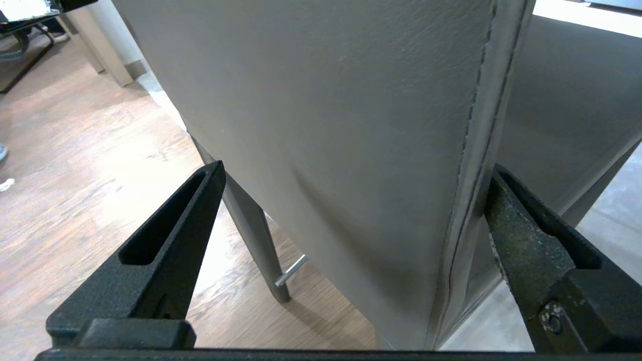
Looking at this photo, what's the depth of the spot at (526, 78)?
307 mm
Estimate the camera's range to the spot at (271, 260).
646 mm
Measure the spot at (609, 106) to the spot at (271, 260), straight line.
555 mm
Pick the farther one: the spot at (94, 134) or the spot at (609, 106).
the spot at (94, 134)
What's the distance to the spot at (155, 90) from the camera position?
1601 mm
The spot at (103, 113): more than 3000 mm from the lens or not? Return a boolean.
false
